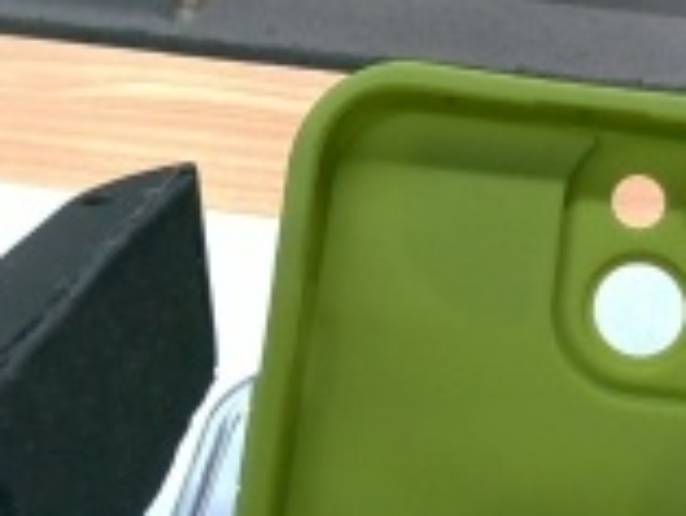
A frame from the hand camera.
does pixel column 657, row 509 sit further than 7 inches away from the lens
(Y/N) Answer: N
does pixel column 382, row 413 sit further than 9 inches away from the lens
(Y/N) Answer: N
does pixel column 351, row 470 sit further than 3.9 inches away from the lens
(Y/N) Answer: Y
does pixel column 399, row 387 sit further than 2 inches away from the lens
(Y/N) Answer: Y
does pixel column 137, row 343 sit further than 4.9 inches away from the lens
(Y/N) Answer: N
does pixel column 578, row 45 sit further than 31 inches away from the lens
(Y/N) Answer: Y
